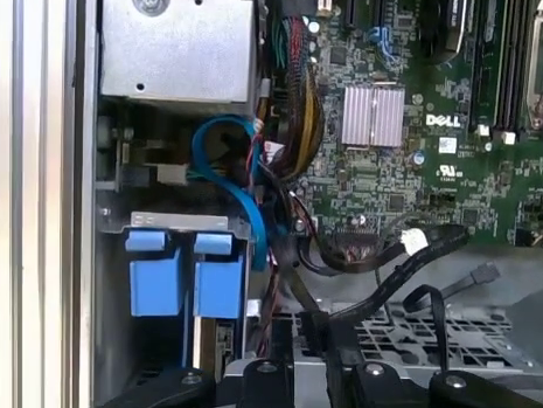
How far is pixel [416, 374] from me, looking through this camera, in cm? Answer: 28.0
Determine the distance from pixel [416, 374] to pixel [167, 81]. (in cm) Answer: 22.1
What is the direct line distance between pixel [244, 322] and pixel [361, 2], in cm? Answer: 23.8
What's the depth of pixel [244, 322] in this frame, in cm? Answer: 22.4
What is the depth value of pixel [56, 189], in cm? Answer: 36.2
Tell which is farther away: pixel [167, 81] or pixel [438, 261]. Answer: pixel [438, 261]
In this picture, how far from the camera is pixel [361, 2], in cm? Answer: 32.7
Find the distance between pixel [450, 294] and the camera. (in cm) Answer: 36.0
